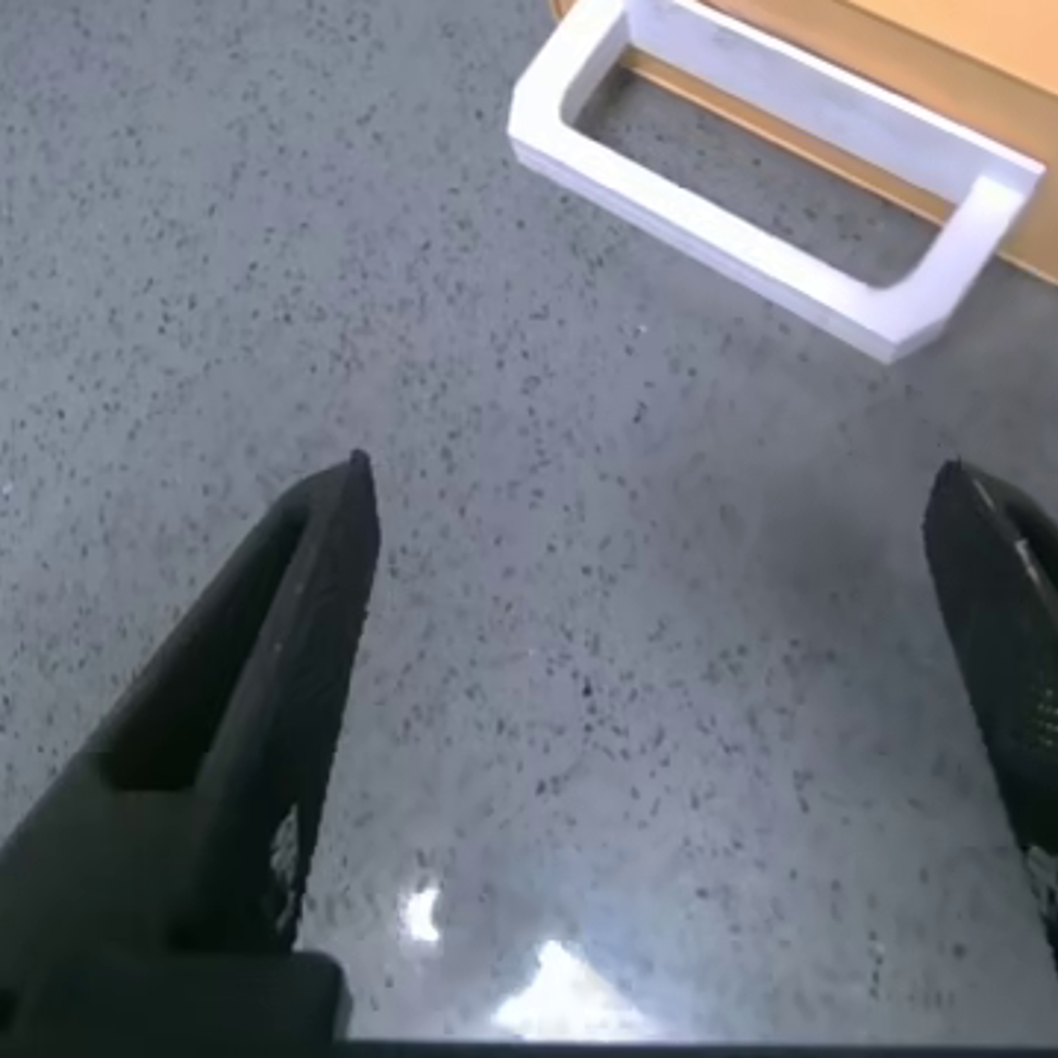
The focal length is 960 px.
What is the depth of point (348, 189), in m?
0.338
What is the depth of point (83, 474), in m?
0.333
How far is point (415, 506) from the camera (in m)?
0.310
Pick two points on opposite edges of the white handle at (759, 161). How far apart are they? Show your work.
Actual size ≈ 14.4 cm
Edge pixels: (542, 53), (981, 272)
Size in pixels = √((981 − 542)² + (272 − 53)²) = 491 px
